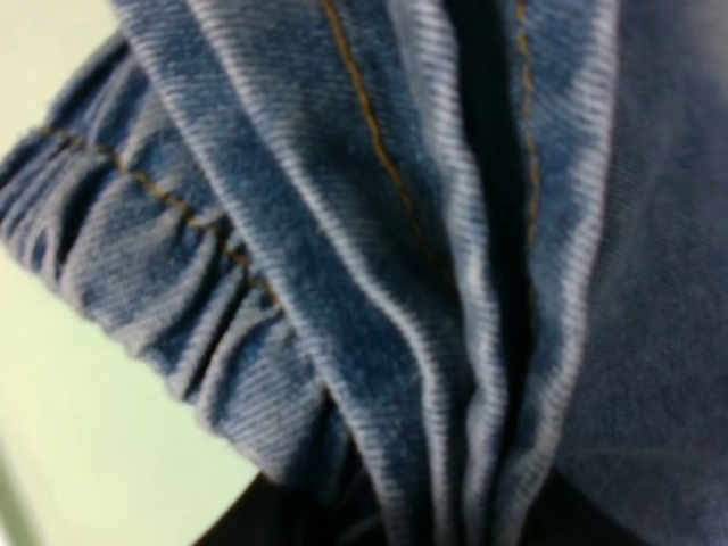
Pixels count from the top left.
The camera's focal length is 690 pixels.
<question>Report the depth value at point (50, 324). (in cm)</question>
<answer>~26.2 cm</answer>
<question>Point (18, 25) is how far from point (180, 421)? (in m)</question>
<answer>~0.146 m</answer>
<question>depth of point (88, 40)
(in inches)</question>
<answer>~8.5 in</answer>
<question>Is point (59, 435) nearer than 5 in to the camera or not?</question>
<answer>no</answer>
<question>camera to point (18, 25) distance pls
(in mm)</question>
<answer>~218 mm</answer>
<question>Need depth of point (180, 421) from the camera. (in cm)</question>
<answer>~26.3 cm</answer>
